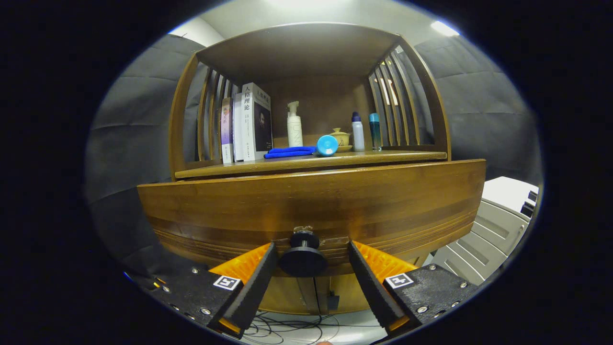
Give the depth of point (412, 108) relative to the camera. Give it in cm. approx. 28.6 cm
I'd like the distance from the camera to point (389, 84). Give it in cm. approx. 36.5 cm
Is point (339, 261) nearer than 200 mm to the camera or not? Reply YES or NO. YES
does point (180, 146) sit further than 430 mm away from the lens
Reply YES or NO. NO
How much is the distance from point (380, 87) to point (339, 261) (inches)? approx. 22.8 in
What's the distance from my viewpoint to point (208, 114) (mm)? approx. 329 mm
